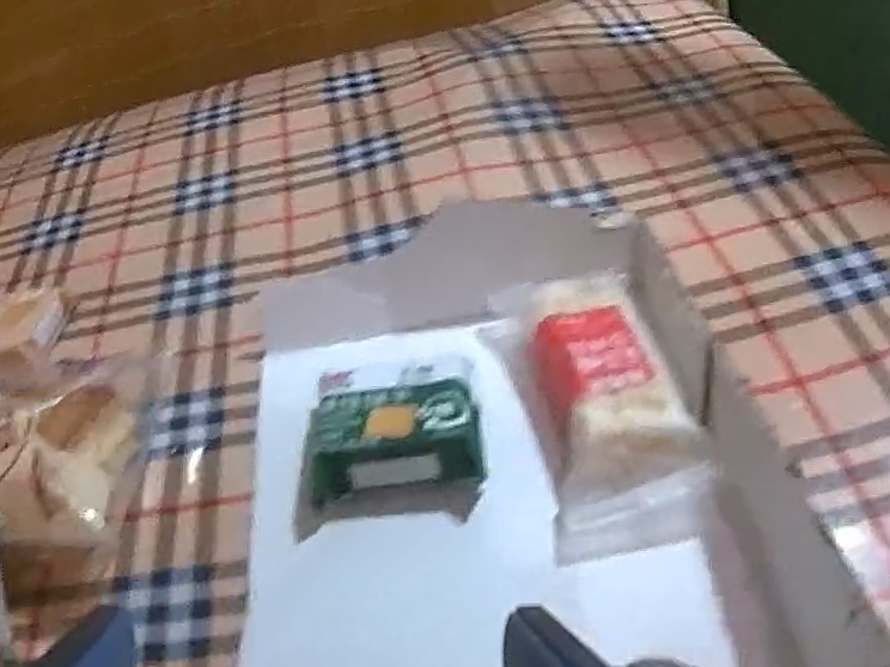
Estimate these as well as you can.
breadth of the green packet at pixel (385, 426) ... 0.060 m.
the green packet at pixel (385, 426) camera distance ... 0.306 m.
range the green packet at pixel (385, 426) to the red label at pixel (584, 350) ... 0.076 m.
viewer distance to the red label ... 0.308 m.
